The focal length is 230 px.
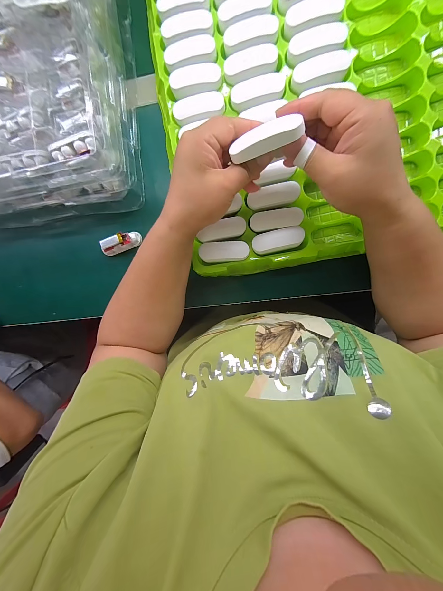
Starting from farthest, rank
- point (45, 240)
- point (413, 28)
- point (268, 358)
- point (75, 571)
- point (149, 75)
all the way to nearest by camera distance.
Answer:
point (45, 240), point (149, 75), point (413, 28), point (268, 358), point (75, 571)

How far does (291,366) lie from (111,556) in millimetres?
180

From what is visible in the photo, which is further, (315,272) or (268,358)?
(315,272)

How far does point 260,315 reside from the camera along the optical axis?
1.057ft

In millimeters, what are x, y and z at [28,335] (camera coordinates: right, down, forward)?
(-432, 90, 509)

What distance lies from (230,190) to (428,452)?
0.812ft

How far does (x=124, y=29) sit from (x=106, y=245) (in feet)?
0.981

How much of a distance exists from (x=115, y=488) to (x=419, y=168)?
45.7 centimetres

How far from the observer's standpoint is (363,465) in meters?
0.158

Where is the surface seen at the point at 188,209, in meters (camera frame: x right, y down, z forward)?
(-0.032, -0.083, 0.220)

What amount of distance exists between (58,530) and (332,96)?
13.86 inches

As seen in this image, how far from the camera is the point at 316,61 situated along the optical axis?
267 mm

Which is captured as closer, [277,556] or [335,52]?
[277,556]

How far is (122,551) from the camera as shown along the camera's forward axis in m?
0.129

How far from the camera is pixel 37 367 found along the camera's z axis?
507mm

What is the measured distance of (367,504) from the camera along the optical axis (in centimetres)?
14.4

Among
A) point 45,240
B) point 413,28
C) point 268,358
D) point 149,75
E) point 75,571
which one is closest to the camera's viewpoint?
point 75,571

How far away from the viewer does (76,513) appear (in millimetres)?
139

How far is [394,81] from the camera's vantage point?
0.917ft

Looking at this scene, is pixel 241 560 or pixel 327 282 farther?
pixel 327 282

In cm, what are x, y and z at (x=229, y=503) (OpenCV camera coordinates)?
(0.5, 13.7, 15.0)

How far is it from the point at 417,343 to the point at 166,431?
1.020 ft

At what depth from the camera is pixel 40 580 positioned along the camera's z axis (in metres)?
0.118
